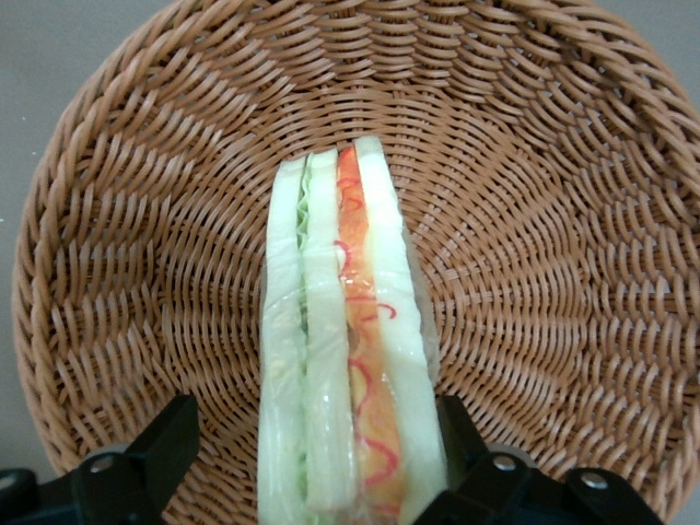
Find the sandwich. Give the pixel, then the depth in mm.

(350, 361), 120 millimeters

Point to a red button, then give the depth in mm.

Not in view

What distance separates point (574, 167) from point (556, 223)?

27 millimeters

